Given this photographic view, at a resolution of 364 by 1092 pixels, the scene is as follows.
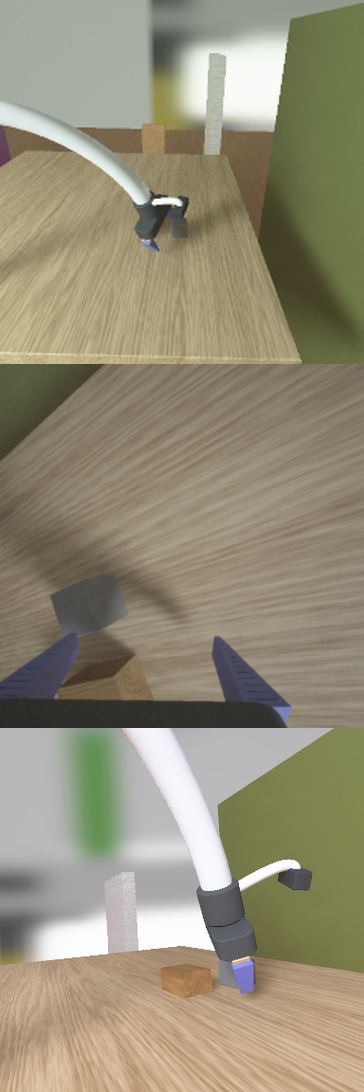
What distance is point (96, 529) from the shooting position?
17.7 centimetres

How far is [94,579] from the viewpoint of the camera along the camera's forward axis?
0.458 ft

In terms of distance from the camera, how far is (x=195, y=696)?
13.9 cm

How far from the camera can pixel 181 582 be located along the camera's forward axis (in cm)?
15.0

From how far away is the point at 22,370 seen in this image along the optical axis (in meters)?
0.33

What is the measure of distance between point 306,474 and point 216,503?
2.33 inches

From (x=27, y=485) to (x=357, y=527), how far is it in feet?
1.03

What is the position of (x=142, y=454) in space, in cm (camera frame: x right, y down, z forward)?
(-3.8, -7.8, 16.8)

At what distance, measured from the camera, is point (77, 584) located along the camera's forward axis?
129 millimetres

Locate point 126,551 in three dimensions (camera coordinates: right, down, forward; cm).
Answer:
(-5.4, 0.8, 16.6)

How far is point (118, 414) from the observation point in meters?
0.18

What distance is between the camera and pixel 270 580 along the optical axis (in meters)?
0.13

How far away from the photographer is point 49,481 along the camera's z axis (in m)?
0.20

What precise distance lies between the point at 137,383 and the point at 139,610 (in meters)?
0.20

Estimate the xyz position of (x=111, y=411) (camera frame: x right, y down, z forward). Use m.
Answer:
(-0.068, -0.122, 0.179)
